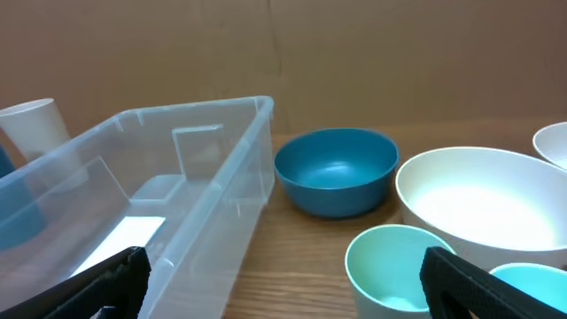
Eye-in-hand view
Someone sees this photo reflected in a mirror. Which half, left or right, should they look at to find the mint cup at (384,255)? left
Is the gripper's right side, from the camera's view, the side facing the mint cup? yes
